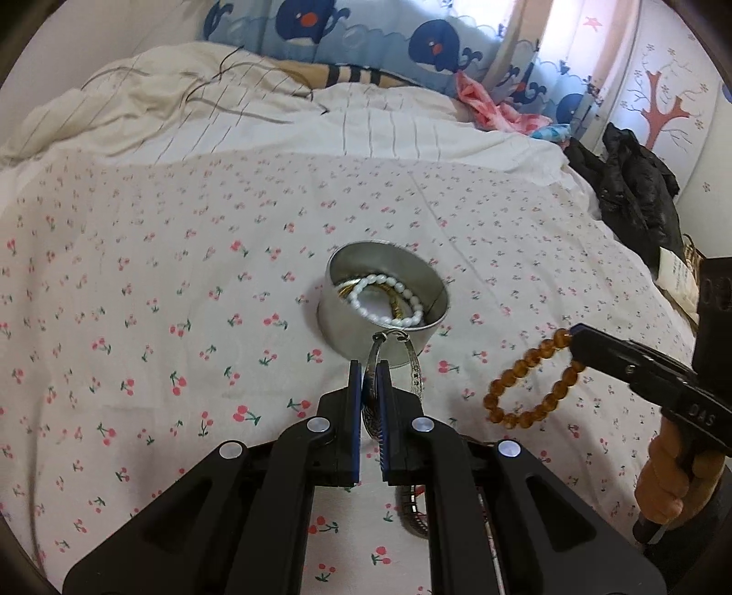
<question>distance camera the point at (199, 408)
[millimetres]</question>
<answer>155 mm</answer>
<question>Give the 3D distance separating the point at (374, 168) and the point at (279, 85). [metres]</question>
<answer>0.517 m</answer>
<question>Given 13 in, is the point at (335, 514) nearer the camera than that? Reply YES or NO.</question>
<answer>YES</answer>
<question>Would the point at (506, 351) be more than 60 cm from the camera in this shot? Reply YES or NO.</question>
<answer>NO</answer>
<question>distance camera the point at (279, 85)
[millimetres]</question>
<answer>616 mm</answer>
